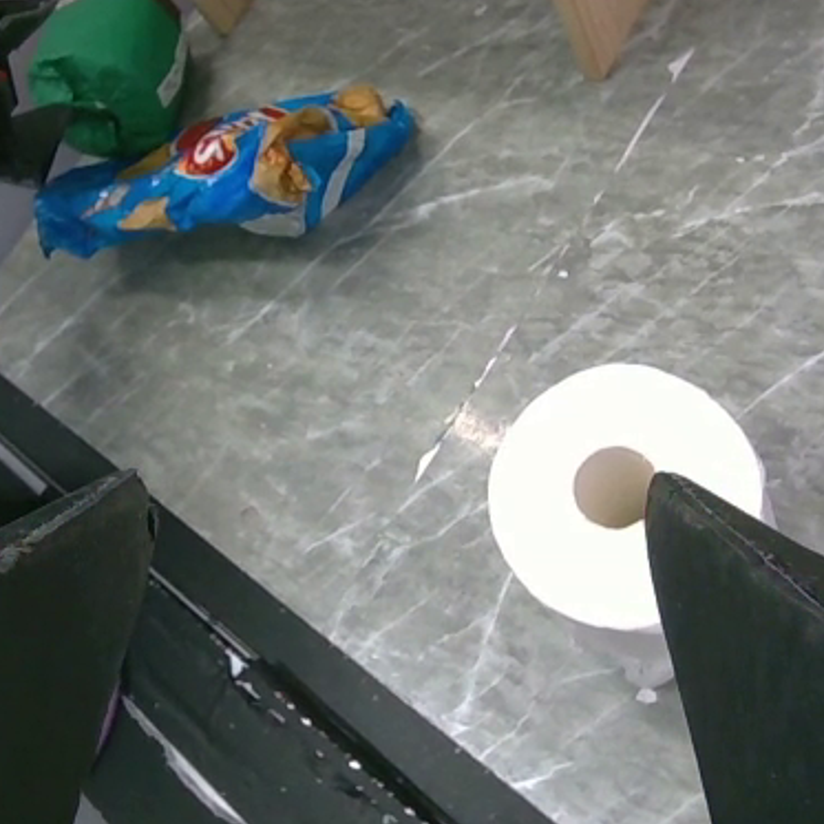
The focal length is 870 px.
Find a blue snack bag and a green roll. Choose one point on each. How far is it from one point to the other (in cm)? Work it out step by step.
Blue snack bag: pixel (268, 168), depth ≈ 51.9 cm
Green roll: pixel (111, 49), depth ≈ 70.4 cm
Offset in the image plane ≈ 21.8 cm
Depth offset = 70.4 - 51.9 = 18.5 cm
Distance = sqrt(offset in the image plane^2 + depth offset^2) = sqrt(21.8^2 + 18.5^2) = 28.6 cm
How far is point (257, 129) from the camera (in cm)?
54.6
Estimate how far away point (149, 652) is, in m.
0.542
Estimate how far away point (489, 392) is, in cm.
51.3
